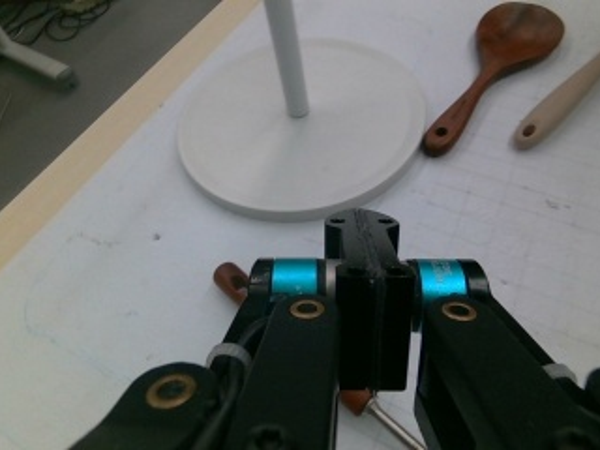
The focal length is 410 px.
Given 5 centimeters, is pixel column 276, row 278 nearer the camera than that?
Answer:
no
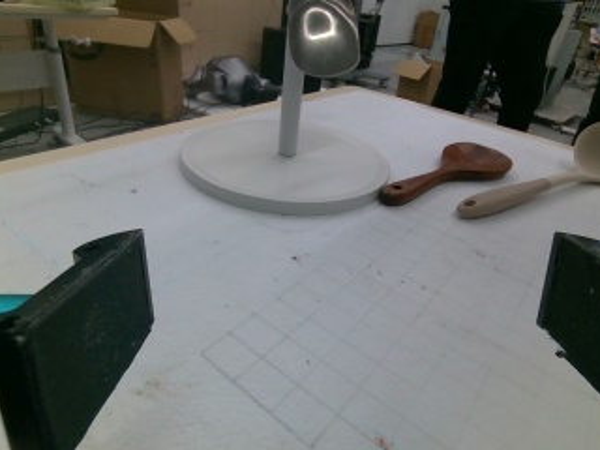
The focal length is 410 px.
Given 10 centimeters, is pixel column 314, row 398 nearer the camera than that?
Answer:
no
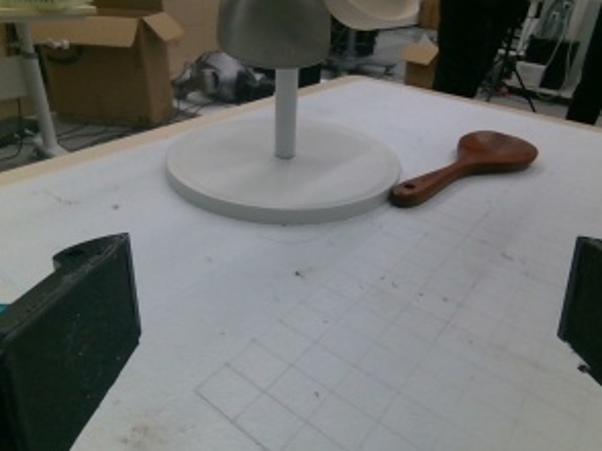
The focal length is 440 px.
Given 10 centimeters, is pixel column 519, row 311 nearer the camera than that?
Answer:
no
